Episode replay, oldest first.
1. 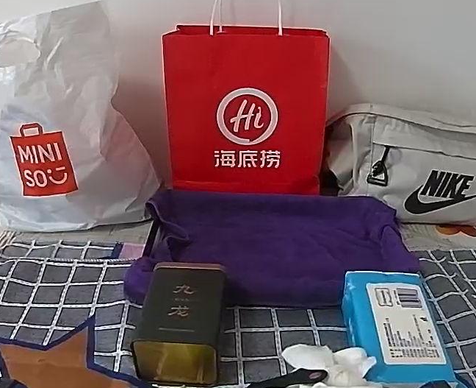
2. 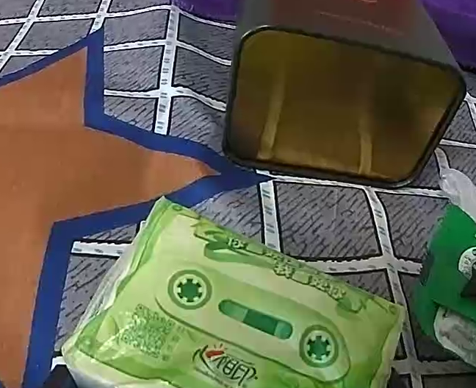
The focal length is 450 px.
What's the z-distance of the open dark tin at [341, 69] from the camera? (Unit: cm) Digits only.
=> 14
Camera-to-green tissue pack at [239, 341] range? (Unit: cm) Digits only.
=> 9
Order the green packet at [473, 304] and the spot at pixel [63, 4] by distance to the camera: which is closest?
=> green packet at [473, 304]
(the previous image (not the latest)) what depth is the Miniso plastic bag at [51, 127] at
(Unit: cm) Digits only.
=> 54
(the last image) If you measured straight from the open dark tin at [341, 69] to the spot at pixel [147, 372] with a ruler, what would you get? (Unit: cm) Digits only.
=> 11
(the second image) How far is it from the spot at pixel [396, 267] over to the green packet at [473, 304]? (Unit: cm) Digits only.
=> 4
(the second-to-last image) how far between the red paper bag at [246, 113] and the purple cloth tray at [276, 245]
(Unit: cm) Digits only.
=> 19
